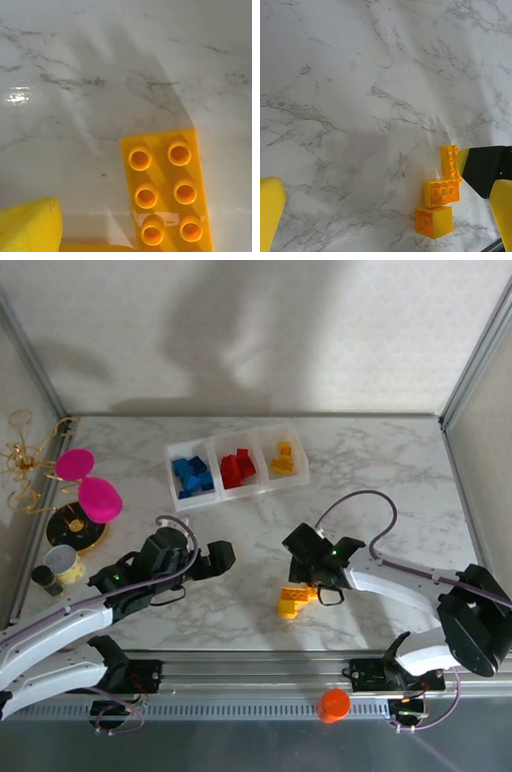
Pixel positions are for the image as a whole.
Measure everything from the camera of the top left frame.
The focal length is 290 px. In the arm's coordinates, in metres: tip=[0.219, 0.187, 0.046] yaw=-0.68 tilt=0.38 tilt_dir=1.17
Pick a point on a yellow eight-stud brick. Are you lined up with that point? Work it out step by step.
Yellow eight-stud brick: pixel (167, 207)
Spot straight below the gripper: (164, 188)
Error right in the image: about 0.001 m
Error up in the image: about -0.008 m
Image right, in the arm's axes = (cos(yaw), sin(yaw)) = (cos(-0.68), sin(-0.68)) = (0.778, -0.629)
Image up, in the arm's axes = (-sin(yaw), cos(yaw)) = (0.629, 0.778)
Move = error right * image right + error up * image up = 0.001 * (0.778, -0.629) + (-0.008) * (0.629, 0.778) = (-0.004, -0.007) m
New position = tip + move = (0.219, 0.187) + (-0.004, -0.007) = (0.215, 0.180) m
Length of the move = sqrt((-0.004)^2 + (-0.007)^2) = 0.008 m
Lined up (within 0.02 m)? 0.008 < 0.02, so yes
